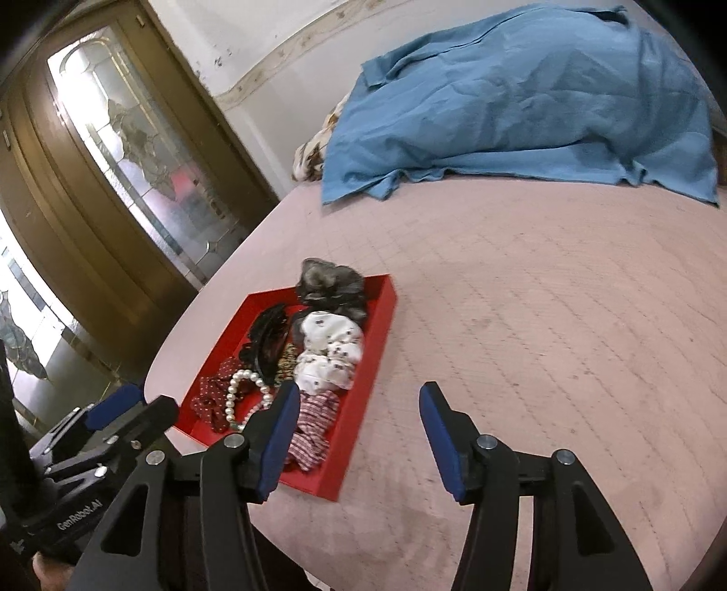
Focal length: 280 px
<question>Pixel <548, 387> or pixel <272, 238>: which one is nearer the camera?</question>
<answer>Pixel <548, 387>.</answer>
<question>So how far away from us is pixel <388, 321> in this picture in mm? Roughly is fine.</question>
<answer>296 mm.</answer>
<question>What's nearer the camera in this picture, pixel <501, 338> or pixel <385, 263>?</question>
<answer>Pixel <501, 338>.</answer>
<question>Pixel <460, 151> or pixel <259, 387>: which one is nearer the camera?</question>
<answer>Pixel <259, 387>.</answer>
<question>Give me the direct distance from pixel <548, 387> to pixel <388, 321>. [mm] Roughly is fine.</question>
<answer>174 mm.</answer>
